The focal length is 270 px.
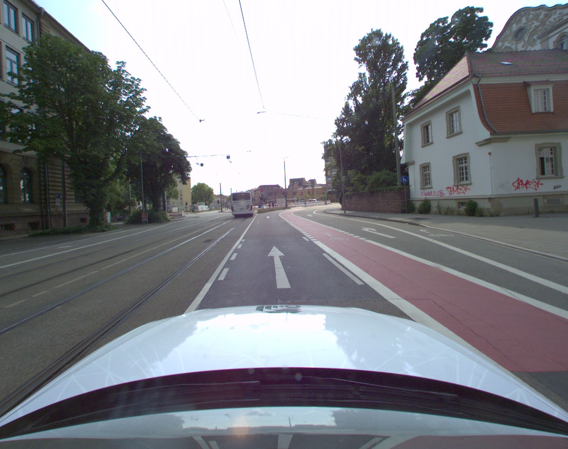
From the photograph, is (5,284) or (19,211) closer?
(5,284)

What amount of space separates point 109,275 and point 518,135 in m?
20.0

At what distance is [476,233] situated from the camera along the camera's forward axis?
35.4 feet

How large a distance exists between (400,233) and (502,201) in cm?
802

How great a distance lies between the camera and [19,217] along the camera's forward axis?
20.4 metres

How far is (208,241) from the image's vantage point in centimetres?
1205

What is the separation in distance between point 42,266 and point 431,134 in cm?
2323

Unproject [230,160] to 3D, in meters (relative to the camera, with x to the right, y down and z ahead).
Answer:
(-4.71, -5.55, 23.49)

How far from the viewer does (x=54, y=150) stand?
17.6m

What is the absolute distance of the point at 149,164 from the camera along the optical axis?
1248 inches

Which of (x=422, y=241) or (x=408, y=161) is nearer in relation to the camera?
(x=422, y=241)

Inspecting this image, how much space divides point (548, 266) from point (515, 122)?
13253 mm

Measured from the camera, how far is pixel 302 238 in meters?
11.7

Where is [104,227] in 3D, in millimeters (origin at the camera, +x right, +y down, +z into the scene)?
(-14564, 182, 21676)

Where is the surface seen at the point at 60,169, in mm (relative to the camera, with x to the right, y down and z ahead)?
(-20888, -5098, 24476)

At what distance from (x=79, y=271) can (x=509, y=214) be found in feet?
63.4

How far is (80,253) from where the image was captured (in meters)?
10.6

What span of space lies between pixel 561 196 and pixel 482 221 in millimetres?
6136

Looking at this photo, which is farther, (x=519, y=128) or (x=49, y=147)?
(x=49, y=147)

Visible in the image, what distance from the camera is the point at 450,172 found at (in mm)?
18753

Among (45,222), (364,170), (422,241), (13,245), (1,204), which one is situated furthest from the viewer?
(364,170)

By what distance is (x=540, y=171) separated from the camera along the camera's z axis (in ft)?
56.6

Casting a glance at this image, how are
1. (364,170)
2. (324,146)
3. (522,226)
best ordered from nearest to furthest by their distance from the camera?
(522,226) < (364,170) < (324,146)
